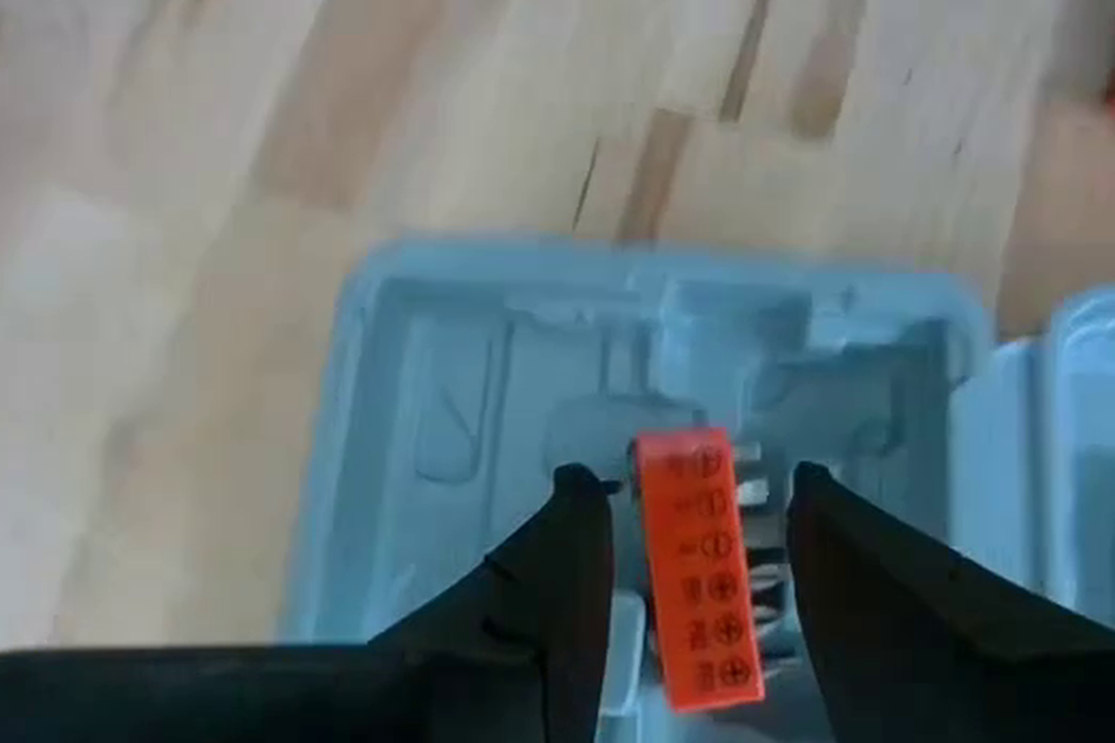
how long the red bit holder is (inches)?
1.9 inches.
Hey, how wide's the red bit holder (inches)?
0.7 inches.
